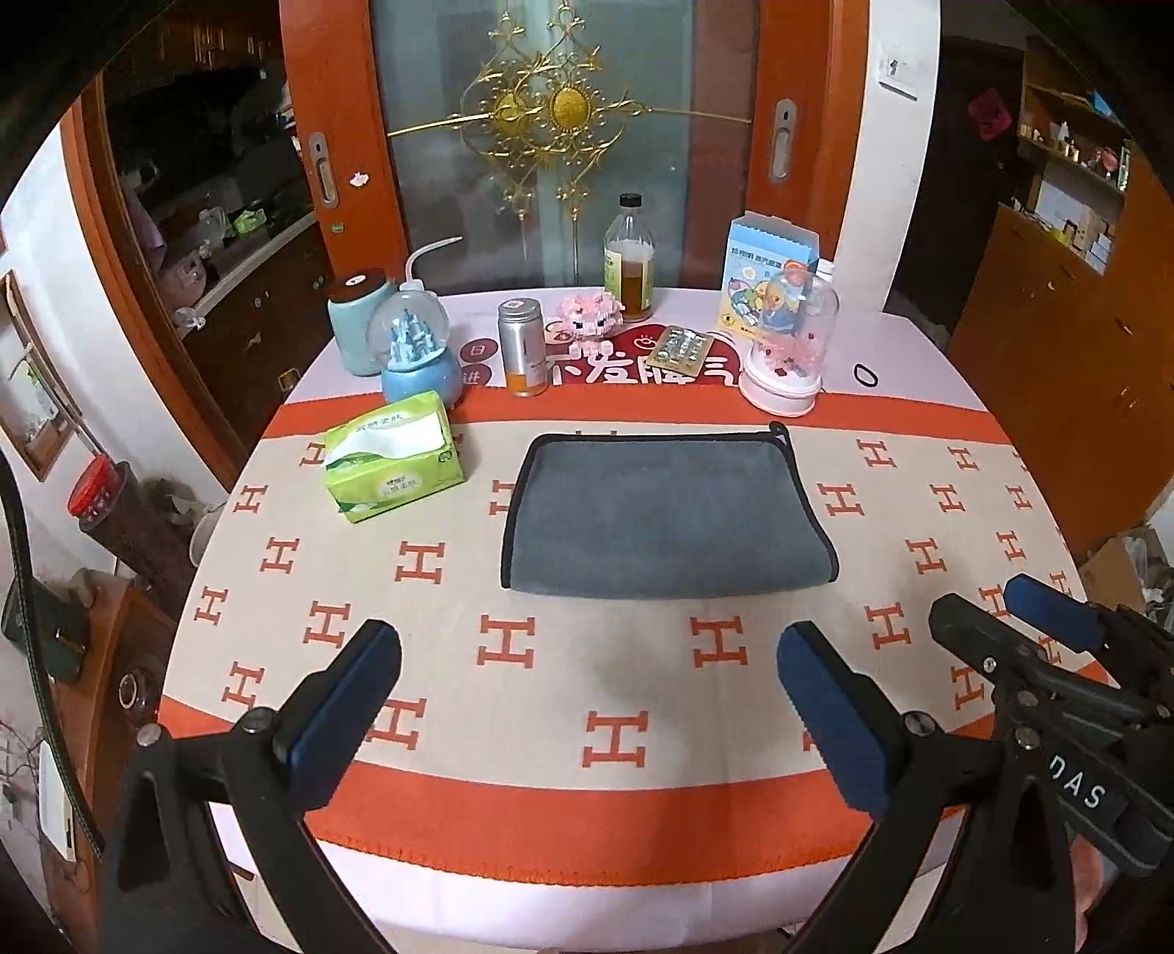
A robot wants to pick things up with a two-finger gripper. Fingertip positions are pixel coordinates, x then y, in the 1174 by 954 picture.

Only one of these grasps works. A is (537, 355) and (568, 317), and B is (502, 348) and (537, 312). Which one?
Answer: B

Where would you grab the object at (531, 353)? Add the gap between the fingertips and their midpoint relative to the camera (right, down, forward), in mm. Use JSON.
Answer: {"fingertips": [[491, 335], [551, 327]], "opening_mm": 70, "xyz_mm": [-72, -190, 492]}

